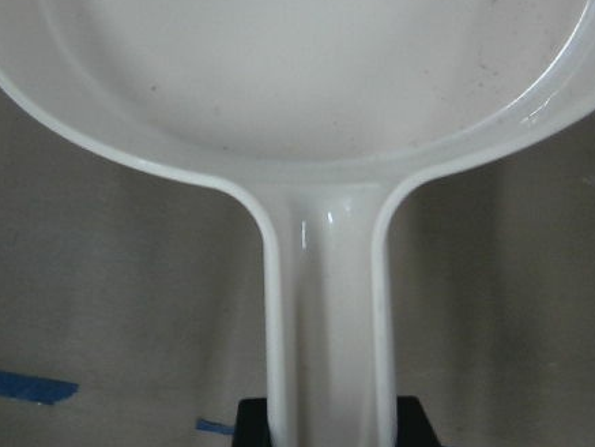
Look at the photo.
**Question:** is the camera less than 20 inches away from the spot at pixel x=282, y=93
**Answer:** Yes.

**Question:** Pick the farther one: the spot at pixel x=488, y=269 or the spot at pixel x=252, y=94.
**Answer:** The spot at pixel x=488, y=269.

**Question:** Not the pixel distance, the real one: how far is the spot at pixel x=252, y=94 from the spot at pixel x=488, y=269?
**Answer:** 4.7 inches.

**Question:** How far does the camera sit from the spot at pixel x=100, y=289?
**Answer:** 10.4 inches.

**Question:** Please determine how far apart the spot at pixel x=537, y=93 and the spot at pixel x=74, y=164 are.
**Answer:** 7.3 inches.

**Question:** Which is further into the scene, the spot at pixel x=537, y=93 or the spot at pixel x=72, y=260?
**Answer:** The spot at pixel x=72, y=260.

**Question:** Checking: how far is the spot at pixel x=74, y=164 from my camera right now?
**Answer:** 10.6 inches.

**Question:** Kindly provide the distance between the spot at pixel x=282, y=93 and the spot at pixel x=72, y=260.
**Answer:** 4.6 inches.

